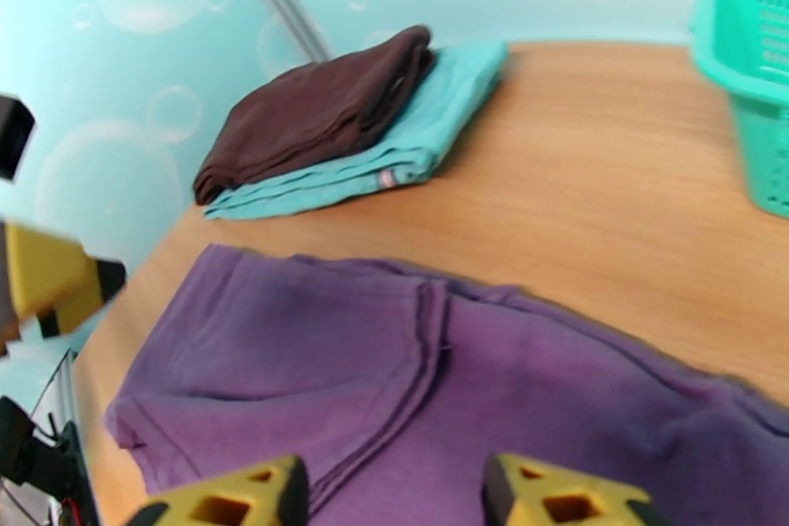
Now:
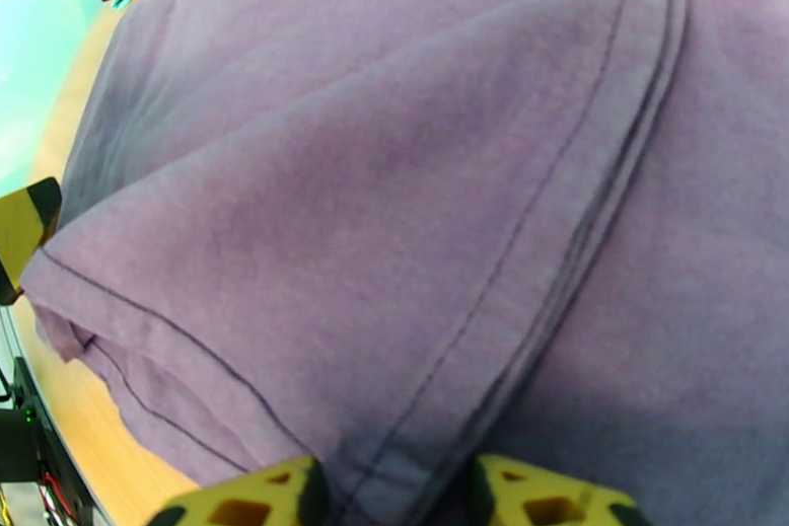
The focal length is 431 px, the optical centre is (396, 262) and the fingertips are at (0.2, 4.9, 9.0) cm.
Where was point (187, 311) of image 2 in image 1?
[196, 457]
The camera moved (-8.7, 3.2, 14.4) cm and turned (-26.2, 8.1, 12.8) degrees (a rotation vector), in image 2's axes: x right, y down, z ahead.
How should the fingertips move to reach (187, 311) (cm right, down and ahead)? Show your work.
In image 1: (196, 457)
Lens distortion: too large to triangulate
Depth: about 11.7 cm
Right of the camera: about -6.3 cm
Down from the camera: about 1.5 cm
From the fingertips = (right, down, depth) - fingertips = (-6.3, 1.5, 11.7) - (0.2, 4.9, 9.0) = (-6.5, -3.4, 2.7) cm
Between the fingers? no
